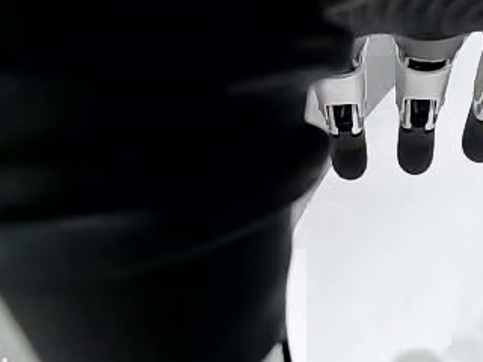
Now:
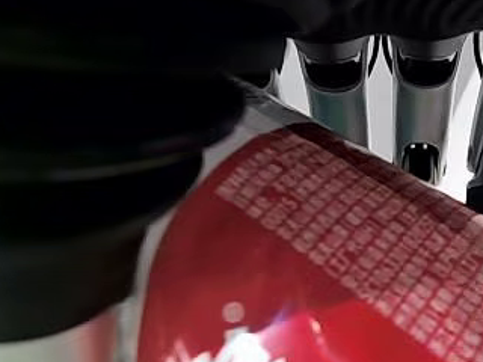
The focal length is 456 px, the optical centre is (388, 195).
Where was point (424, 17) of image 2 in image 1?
on the gripper
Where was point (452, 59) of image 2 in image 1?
on the gripper
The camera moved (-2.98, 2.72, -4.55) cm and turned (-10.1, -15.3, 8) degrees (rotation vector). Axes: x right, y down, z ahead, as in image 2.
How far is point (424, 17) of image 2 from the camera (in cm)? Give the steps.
Match in image 1: it moves with the camera, so can't triangulate
Depth by eye ≈ 7.9 cm
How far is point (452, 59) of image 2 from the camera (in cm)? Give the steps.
Match in image 1: it moves with the camera, so can't triangulate
Depth by eye ≈ 12.8 cm
